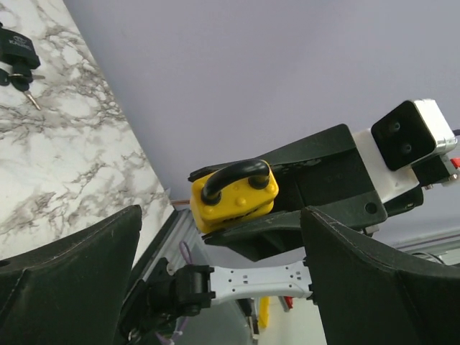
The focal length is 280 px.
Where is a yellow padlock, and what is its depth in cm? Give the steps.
Pixel: (238, 193)
Opposite edges: (190, 208), (275, 180)
Size in the image = sqrt((275 - 190)^2 + (208 - 180)^2) = 89 px
Actual size ≈ 4.9 cm
Distance = focal length * actual size / size in the image = 280 * 4.9 / 89 = 15.4 cm
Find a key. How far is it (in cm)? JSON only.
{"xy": [23, 86], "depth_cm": 45.7}
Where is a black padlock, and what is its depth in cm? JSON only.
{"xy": [16, 47], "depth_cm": 44.4}
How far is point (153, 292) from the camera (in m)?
0.56
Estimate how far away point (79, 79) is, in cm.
59.1
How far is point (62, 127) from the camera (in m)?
0.51
